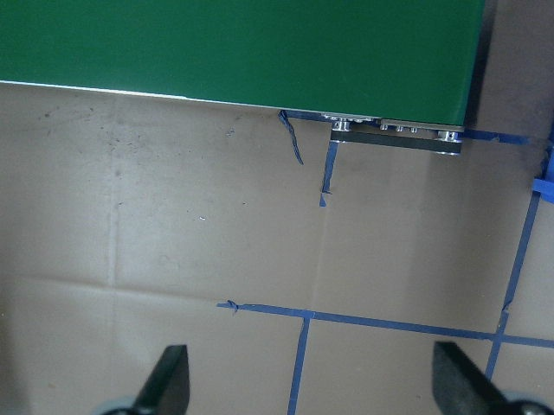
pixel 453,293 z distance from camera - 48.5 cm
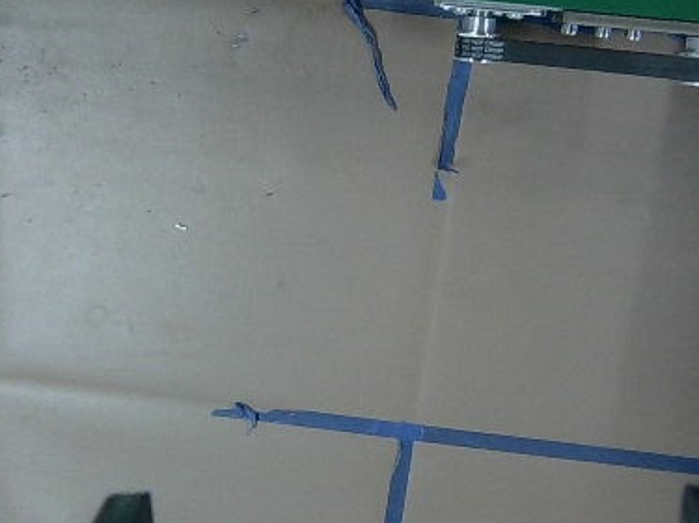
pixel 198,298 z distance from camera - 49.0 cm
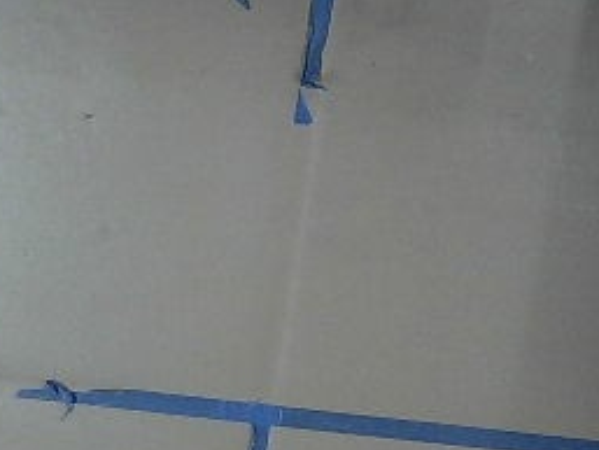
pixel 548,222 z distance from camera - 48.6 cm
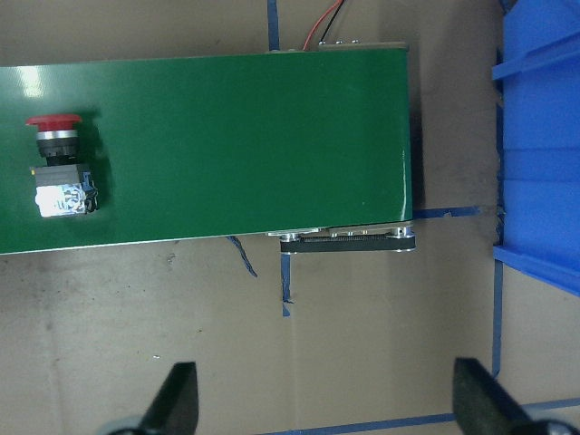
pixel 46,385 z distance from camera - 43.4 cm
